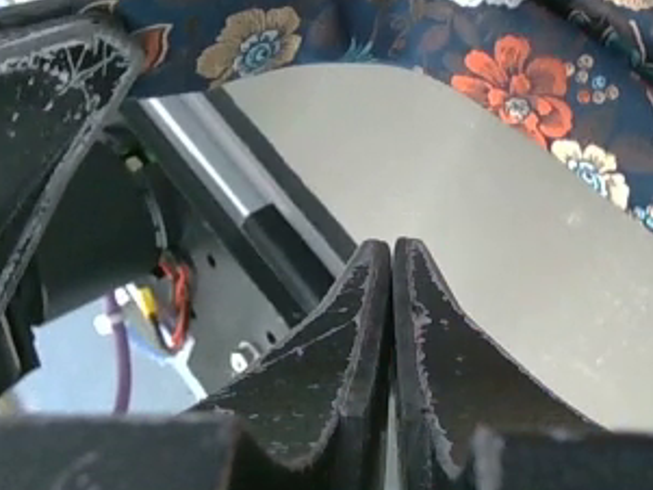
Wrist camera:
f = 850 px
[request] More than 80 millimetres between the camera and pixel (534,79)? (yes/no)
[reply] Yes.
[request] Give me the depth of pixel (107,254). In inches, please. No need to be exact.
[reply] 14 inches.
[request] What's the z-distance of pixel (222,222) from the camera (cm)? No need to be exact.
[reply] 34 centimetres.
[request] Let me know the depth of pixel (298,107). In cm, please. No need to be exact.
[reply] 28 centimetres.
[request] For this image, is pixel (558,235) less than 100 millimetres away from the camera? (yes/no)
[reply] No.
